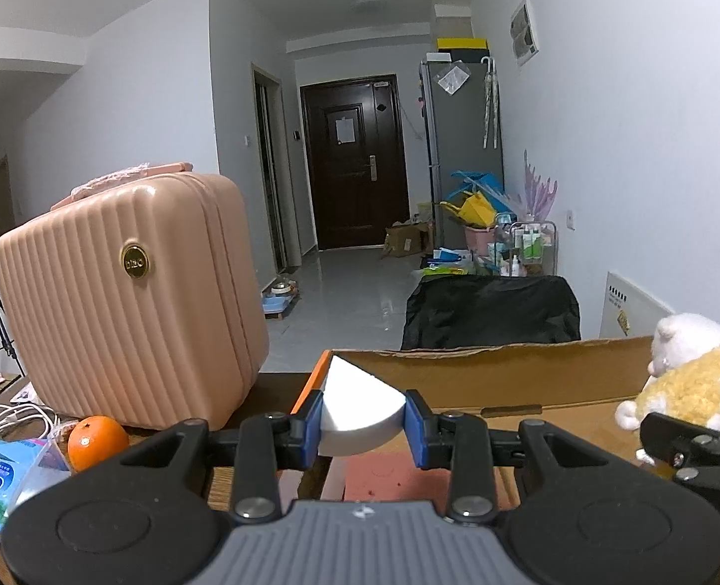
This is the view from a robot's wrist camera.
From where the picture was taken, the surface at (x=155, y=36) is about 2.000 m away.
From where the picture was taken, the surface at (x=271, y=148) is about 3.475 m away.
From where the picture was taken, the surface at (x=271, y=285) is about 3.043 m away.
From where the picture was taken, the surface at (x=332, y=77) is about 3.956 m away.
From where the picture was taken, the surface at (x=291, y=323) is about 2.566 m away.
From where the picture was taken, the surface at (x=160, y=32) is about 1.989 m away.
